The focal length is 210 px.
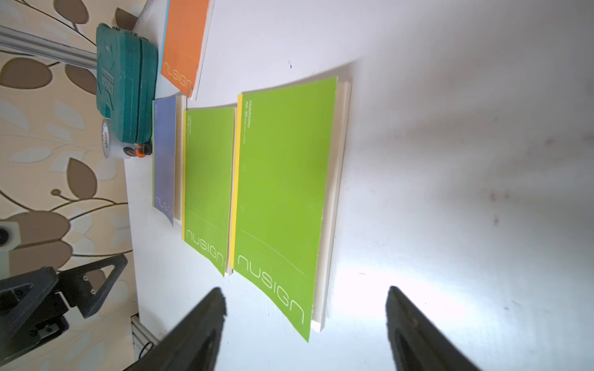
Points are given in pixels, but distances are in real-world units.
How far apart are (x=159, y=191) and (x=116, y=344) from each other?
1.954 ft

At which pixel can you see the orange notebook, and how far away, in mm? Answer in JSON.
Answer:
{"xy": [183, 41], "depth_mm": 315}

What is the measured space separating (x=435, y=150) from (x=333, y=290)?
0.429 ft

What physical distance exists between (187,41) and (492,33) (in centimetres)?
35.3

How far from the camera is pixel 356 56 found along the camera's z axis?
0.158m

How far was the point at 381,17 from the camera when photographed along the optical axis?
0.478 ft

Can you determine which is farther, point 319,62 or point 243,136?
point 243,136

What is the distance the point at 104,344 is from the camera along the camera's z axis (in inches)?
24.55

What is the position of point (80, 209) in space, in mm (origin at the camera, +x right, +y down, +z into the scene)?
(-624, 68, 594)

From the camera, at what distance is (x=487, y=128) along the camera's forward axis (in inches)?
4.58

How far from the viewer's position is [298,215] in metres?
0.200

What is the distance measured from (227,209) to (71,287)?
0.803ft

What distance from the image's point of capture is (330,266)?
0.183 metres

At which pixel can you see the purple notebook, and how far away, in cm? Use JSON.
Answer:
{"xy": [164, 154], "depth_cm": 38.1}

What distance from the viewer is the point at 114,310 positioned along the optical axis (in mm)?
635

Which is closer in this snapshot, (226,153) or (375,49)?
(375,49)

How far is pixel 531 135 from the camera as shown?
107 millimetres

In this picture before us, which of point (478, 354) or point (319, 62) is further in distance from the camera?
point (319, 62)

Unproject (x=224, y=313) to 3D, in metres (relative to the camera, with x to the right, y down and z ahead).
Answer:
(-0.035, 0.057, 0.098)
